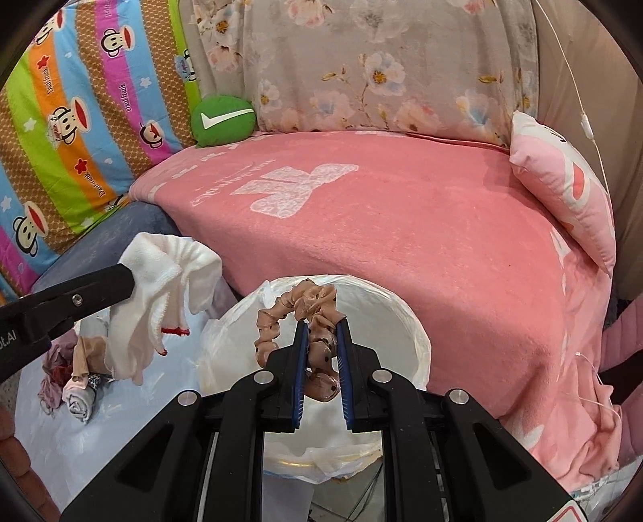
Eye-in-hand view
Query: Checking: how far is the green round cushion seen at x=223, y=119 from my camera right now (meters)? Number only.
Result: 1.023
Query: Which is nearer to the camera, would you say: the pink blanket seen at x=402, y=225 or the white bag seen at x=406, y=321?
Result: white bag
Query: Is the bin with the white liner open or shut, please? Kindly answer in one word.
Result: Open
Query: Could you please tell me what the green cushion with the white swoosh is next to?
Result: It is next to the colourful monkey-print fabric, by the edge of the pink blanket.
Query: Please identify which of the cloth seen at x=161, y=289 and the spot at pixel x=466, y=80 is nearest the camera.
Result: cloth seen at x=161, y=289
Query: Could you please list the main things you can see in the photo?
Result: A pink blanket, pillows, a green cushion, a colourful monkey-print fabric, a lined bin, a brown scrunchie, some small cloths and a black gripper.
